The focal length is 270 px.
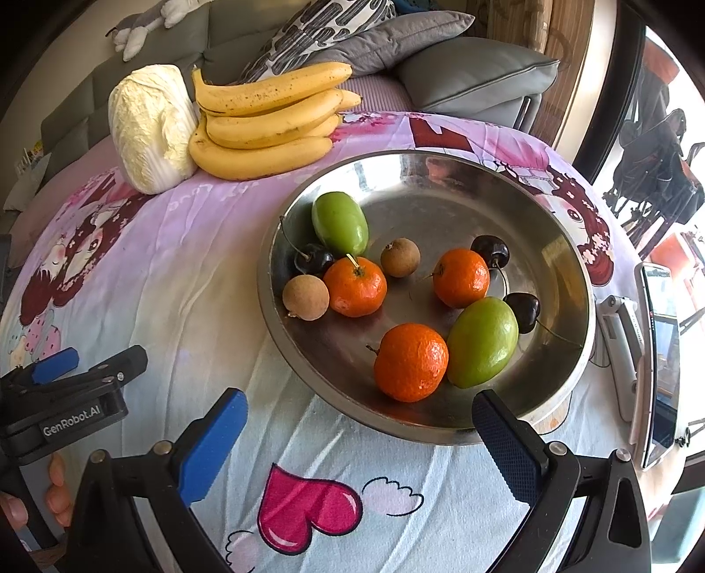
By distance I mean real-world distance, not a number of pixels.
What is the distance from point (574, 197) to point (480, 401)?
321 mm

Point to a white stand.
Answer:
(623, 361)

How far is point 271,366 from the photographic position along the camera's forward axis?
0.495 feet

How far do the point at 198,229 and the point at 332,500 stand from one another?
0.796 feet

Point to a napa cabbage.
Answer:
(150, 128)

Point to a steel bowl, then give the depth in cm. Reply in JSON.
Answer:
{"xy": [568, 247], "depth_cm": 16.3}

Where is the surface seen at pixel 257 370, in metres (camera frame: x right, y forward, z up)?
(-0.058, 0.149, -0.035)

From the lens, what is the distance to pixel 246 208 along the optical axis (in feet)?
0.738

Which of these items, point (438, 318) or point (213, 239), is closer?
point (438, 318)

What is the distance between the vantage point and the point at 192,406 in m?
0.135

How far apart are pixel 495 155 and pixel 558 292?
0.226 m

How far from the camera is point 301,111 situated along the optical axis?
0.225 metres

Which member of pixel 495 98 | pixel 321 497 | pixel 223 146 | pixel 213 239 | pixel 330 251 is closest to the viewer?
pixel 321 497

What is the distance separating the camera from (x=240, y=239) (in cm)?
20.4

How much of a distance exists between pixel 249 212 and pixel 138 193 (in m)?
0.231

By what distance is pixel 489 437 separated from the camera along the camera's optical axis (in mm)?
88

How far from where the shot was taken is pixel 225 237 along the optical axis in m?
0.207

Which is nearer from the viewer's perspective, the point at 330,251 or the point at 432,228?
the point at 330,251

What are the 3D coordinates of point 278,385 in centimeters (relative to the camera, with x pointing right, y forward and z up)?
(-4.4, 14.5, -4.2)

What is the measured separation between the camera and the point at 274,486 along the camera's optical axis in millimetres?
114
